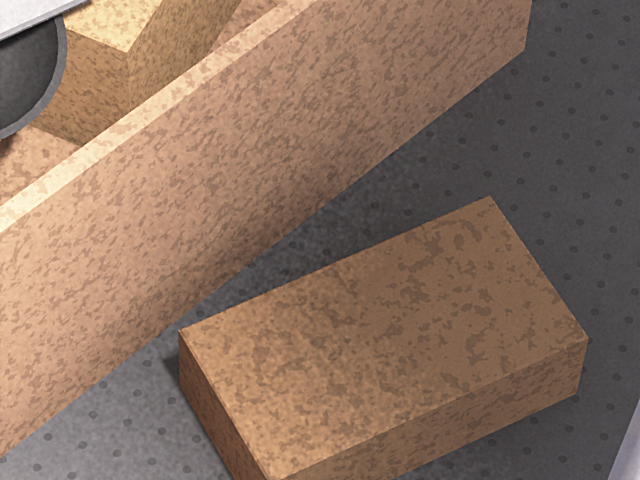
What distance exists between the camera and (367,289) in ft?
2.694

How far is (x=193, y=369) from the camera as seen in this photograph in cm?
81.3

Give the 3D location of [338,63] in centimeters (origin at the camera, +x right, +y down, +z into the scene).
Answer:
(0.6, -5.7, 82.0)

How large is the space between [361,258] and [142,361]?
0.083m

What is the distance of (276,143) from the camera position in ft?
2.705

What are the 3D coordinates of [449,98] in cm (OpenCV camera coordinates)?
(4.6, -5.1, 90.4)

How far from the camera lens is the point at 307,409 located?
31.31 inches

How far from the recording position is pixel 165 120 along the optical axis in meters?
0.759

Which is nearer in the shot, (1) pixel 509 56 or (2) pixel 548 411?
(2) pixel 548 411

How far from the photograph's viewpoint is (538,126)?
0.906 m

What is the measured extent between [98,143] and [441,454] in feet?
0.542

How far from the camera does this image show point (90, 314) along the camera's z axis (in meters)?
0.805

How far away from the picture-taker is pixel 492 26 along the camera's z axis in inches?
35.09

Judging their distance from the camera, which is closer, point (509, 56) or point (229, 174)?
point (229, 174)

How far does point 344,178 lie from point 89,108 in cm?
9.2

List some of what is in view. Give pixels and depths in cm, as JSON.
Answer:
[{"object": "box", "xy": [384, 355], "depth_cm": 80.7}]

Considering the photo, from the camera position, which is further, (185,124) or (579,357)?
(579,357)

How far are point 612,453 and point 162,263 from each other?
0.161 meters
